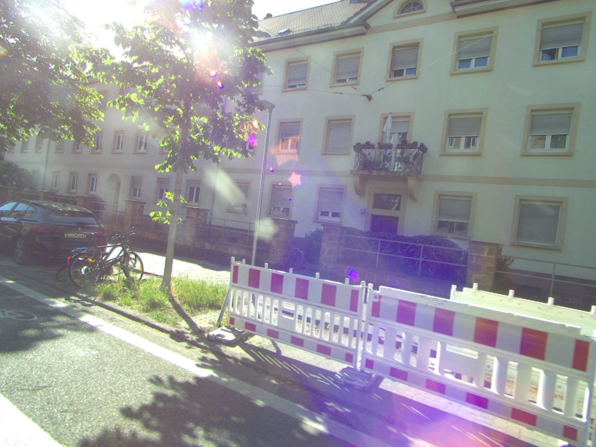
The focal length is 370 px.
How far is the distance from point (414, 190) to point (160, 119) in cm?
965

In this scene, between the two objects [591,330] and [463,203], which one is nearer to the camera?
[591,330]

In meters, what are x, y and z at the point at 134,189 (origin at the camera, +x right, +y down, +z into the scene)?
(-10.87, -2.21, 24.87)

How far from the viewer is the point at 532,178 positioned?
12.3 meters

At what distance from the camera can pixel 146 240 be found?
44.7 ft

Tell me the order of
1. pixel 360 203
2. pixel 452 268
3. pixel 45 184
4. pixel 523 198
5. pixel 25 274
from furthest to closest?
pixel 45 184, pixel 360 203, pixel 523 198, pixel 452 268, pixel 25 274

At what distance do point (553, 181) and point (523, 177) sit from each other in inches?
34.9

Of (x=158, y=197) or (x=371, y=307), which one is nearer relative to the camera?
(x=371, y=307)

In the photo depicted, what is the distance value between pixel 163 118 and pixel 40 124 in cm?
834

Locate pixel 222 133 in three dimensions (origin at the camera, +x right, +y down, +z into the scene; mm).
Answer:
(-1365, -1565, 6755)

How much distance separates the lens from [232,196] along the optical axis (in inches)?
785

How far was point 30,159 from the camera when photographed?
1300 inches

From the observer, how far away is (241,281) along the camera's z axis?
532cm

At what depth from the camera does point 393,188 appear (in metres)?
15.0

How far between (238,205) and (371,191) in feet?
24.2

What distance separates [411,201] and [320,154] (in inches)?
186

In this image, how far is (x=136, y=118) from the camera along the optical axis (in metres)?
7.80

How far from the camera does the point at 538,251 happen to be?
1207cm

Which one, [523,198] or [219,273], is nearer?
[219,273]

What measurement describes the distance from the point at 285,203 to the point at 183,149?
11.3 metres

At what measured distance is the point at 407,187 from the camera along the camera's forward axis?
1468 centimetres

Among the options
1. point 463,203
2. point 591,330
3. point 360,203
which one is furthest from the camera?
point 360,203

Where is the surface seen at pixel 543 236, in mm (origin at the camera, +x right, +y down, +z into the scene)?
(8298, 420, 12179)
